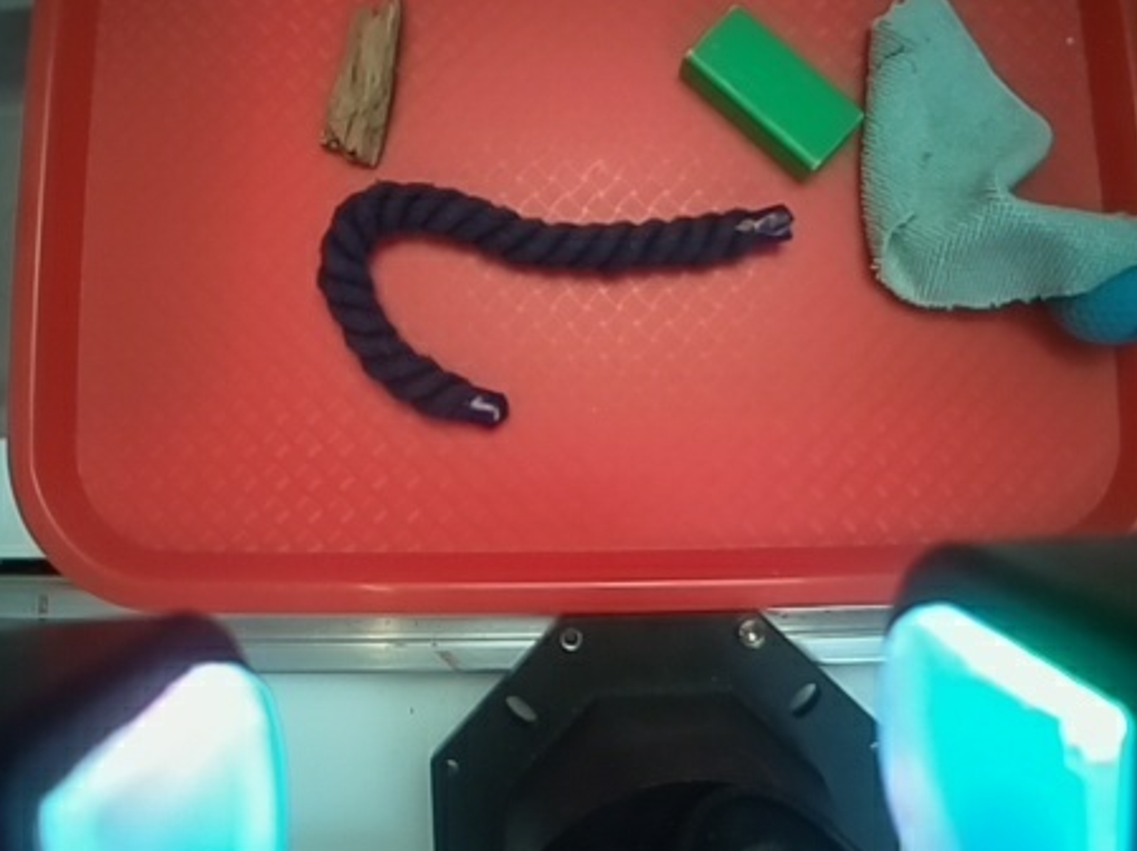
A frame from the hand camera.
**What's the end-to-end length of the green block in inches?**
Somewhere around 2.3 inches.

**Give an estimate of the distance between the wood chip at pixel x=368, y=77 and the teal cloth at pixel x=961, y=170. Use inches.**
About 8.1 inches.

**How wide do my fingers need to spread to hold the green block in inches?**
Around 1.3 inches, I'd say.

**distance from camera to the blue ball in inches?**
Looks like 10.1 inches.

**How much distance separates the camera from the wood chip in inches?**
Approximately 11.1 inches.

